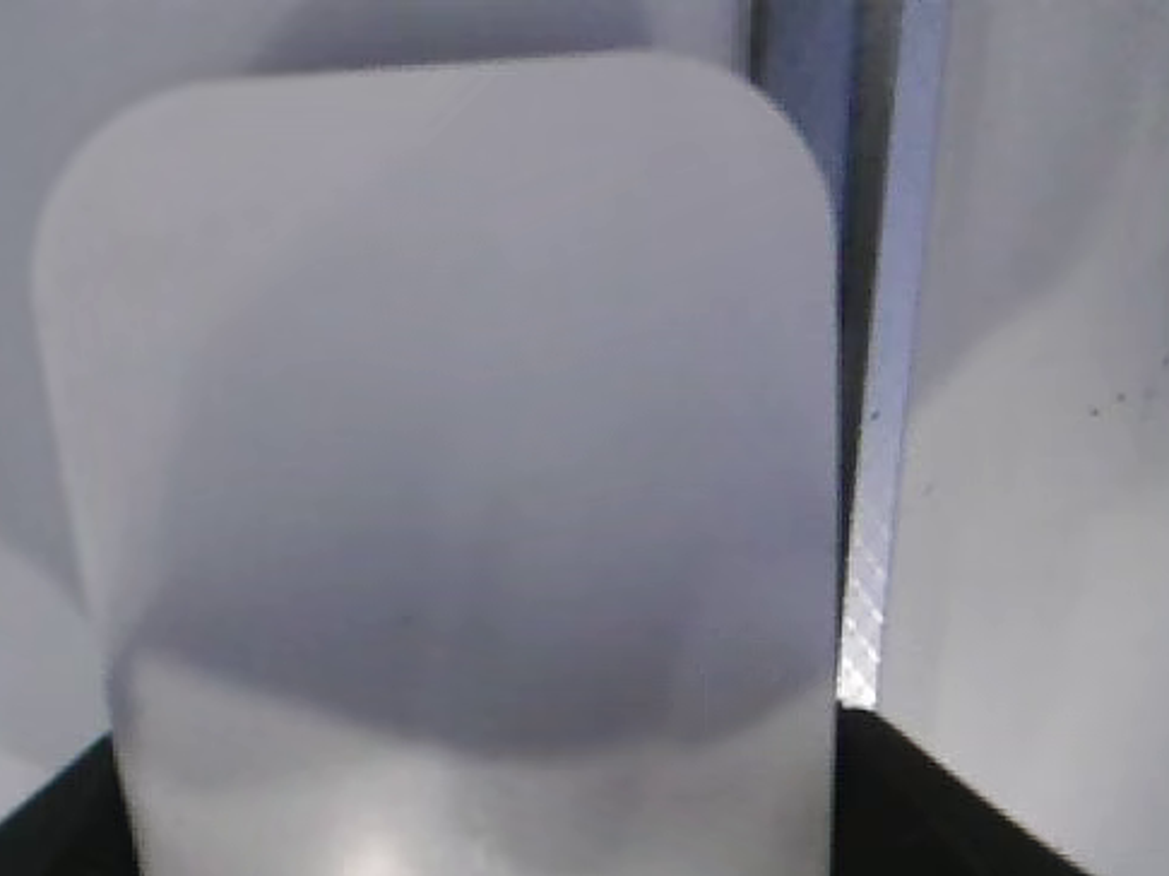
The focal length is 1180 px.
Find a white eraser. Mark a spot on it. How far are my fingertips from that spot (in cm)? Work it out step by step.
Where the fingertips would meet: at (492, 780), depth ≈ 12.1 cm
White eraser: at (451, 484), depth ≈ 9.2 cm
Forward = object depth − fingertip depth = 9.2 − 12.1 = -2.9 cm
Right of the fingertips ≈ -0.3 cm
Down from the fingertips ≈ -2.9 cm
Straight-line distance = √(forward² + right² + down²) = √((-2.9)² + (-0.3)² + (-2.9)²) = 4.1 cm
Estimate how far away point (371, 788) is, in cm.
9.9
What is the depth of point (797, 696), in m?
0.10
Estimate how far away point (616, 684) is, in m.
0.10
